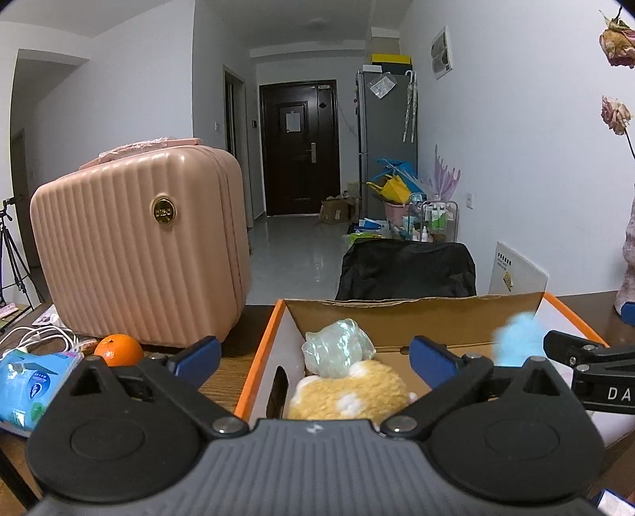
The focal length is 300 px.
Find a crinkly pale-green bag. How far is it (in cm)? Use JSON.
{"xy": [337, 351], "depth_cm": 25.4}
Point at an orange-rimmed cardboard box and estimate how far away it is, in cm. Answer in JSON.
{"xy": [417, 314], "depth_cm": 30.9}
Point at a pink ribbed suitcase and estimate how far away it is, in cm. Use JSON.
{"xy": [138, 250], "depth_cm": 27.6}
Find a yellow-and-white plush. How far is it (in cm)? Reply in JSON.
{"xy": [349, 393], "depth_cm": 19.9}
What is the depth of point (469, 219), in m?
1.567
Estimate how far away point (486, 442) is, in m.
0.047
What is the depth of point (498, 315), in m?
0.304
